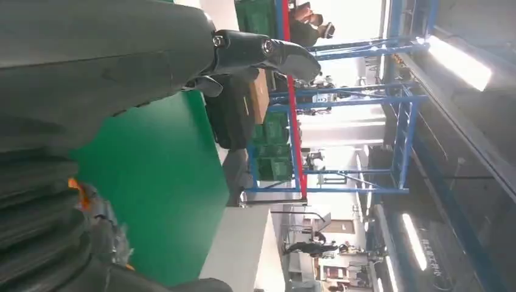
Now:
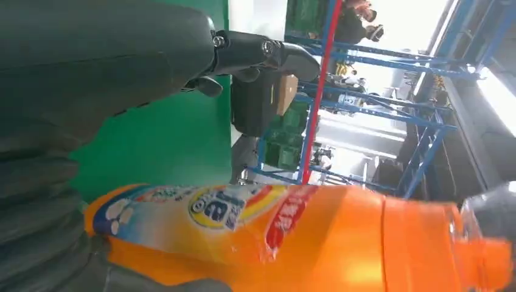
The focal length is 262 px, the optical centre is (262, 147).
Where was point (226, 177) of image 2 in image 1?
[224, 197]
